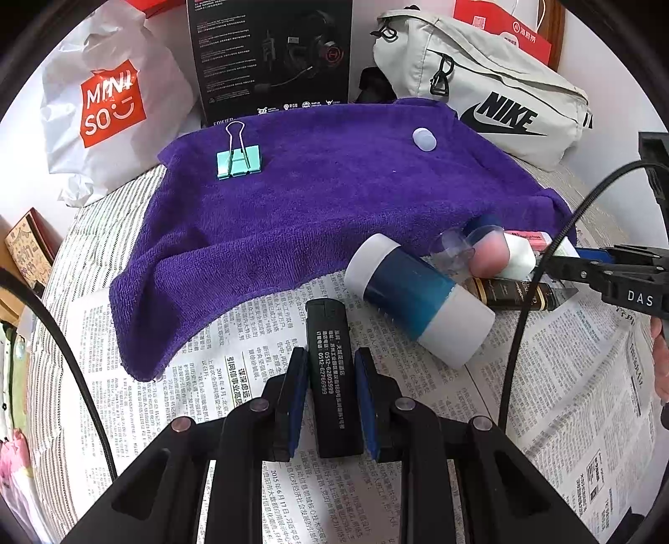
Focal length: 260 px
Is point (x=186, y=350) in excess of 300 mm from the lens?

No

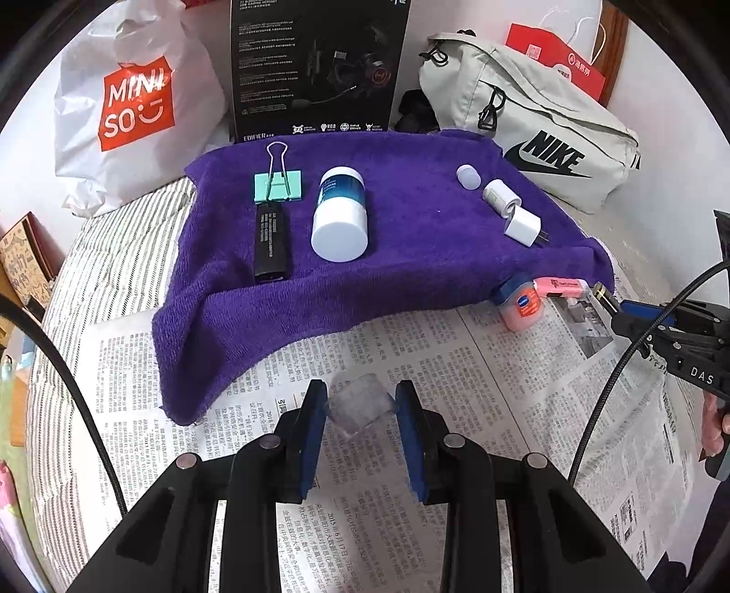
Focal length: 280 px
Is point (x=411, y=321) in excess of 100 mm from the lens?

Yes

